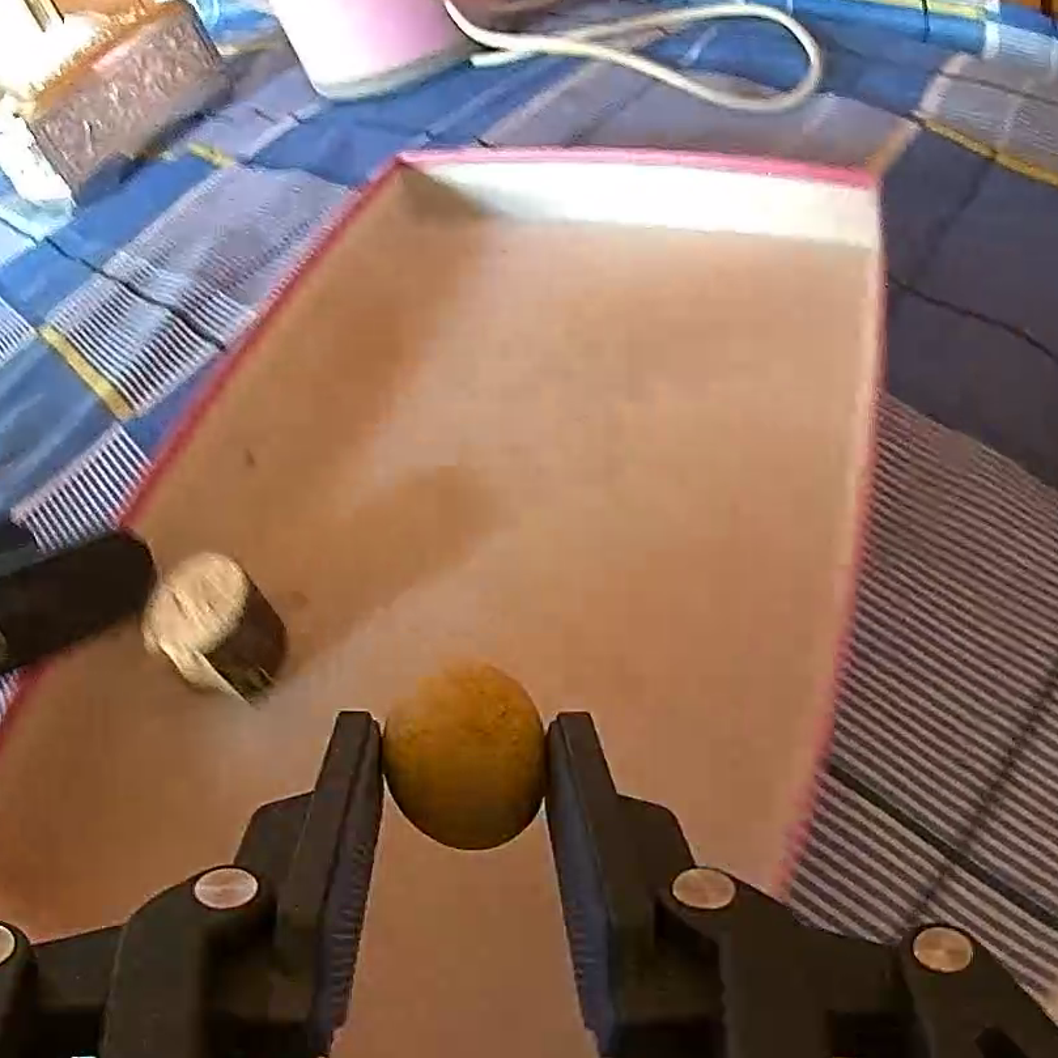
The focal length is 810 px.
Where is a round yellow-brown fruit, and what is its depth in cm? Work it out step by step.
Location: (467, 731)
Edges: (464, 663), (464, 849)
Span in pixels = 849 - 663 = 186 px
True span ≈ 2.8 cm
Depth = focal length * true span / span in pixels = 810 * 2.8 / 186 = 12.2 cm
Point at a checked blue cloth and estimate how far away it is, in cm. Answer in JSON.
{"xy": [1049, 773], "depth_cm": 13.7}
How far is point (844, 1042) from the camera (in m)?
0.062
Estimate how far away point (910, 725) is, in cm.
15.5
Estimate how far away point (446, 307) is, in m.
0.278
